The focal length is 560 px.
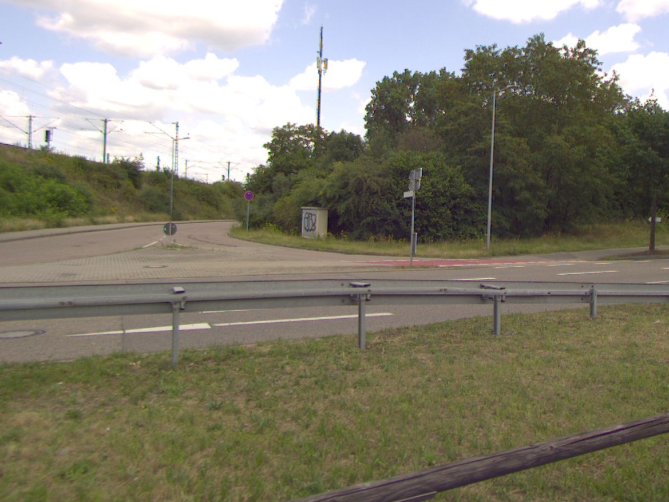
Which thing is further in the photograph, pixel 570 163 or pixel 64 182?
pixel 64 182

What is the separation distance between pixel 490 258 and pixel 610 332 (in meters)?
16.3

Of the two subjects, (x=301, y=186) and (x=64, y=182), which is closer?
(x=301, y=186)

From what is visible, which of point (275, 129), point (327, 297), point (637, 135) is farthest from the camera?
point (275, 129)

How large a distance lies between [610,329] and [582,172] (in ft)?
106

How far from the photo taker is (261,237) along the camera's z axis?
3475 centimetres

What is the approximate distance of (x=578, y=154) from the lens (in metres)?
34.8

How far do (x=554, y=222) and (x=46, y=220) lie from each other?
111 feet

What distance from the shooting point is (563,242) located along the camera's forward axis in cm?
3102

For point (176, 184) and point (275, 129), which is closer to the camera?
point (275, 129)

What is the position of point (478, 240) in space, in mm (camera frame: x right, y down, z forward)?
(8043, -532, 30571)

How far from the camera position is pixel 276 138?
5294 centimetres

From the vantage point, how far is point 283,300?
6.76 metres

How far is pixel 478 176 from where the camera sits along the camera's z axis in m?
36.1

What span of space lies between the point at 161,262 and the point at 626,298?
48.1ft

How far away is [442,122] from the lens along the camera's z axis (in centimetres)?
4030

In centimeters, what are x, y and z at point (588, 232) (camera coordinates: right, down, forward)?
(1616, -111, 3412)

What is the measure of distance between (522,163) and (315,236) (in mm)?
13855

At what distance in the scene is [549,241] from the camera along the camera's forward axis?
30943 millimetres

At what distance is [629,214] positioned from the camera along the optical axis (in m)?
52.4

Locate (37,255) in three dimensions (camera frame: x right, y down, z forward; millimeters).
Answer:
(-10358, 108, 21720)

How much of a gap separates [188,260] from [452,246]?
14161 millimetres

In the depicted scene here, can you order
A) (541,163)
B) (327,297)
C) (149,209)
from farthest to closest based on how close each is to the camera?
(149,209), (541,163), (327,297)
